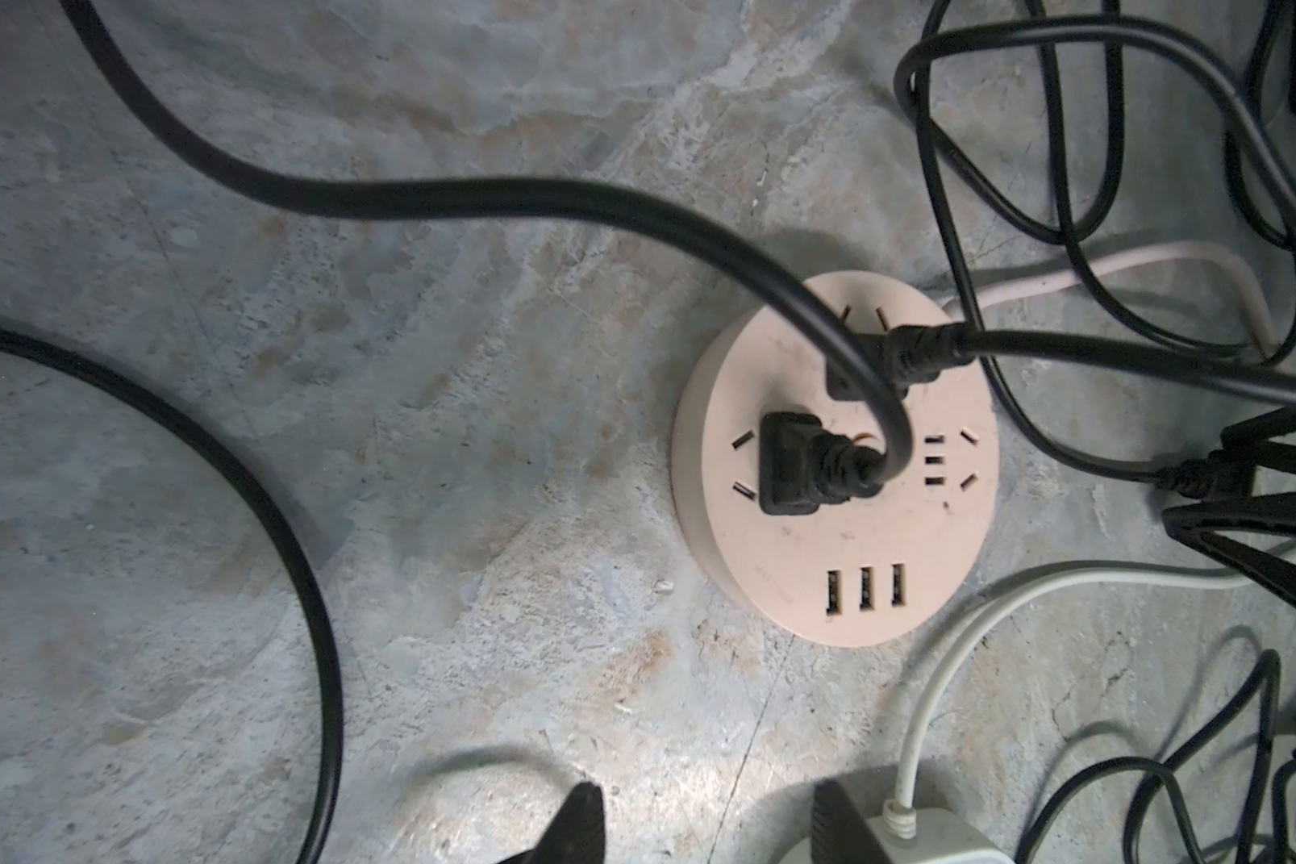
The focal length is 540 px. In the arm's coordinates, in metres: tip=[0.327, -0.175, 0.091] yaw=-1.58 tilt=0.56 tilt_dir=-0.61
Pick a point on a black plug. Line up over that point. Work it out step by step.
Black plug: pixel (815, 469)
Going straight down, the gripper lands at: (619, 659)
Error right in the image ≈ 0.038 m
Error up in the image ≈ 0.056 m
Image right, in the arm's axes = (cos(yaw), sin(yaw)) = (cos(-1.58), sin(-1.58)) = (-0.009, -1.000)
Image up, in the arm's axes = (-sin(yaw), cos(yaw)) = (1.000, -0.009)
Move = error right * image right + error up * image up = 0.038 * (-0.009, -1.000) + 0.056 * (1.000, -0.009) = (0.056, -0.039) m
Target = tip + move = (0.327, -0.175) + (0.056, -0.039) = (0.383, -0.214) m
Length of the move = sqrt(0.056^2 + (-0.039)^2) = 0.068 m
Already lined up (within 0.02 m)? 0.068 >= 0.02, so no
